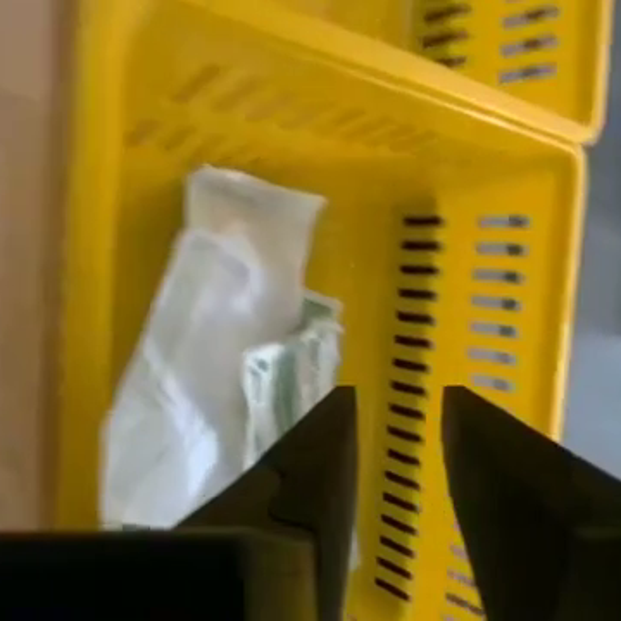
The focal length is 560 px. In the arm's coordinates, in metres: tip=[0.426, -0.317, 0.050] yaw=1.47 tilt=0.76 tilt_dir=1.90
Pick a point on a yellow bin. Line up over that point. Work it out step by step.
Yellow bin: at (516, 328)
Going straight down, the gripper lands at: (291, 376)
Gap right in the picture ≈ 0.045 m
Gap up in the picture ≈ 0.012 m
Picture right, in the arm's axes = (cos(yaw), sin(yaw)) = (cos(1.47), sin(1.47)) = (0.101, 0.995)
Picture up, in the arm's axes = (-sin(yaw), cos(yaw)) = (-0.995, 0.101)
Move = gap right × picture right + gap up × picture up = 0.045 × (0.101, 0.995) + 0.012 × (-0.995, 0.101) = (-0.007, 0.046) m
Target = tip + move = (0.426, -0.317) + (-0.007, 0.046) = (0.419, -0.271) m
Length of the move = √((-0.007)² + 0.046²) = 0.047 m
Lined up to begin with (within 0.02 m)? 0.047 ≥ 0.02, so no
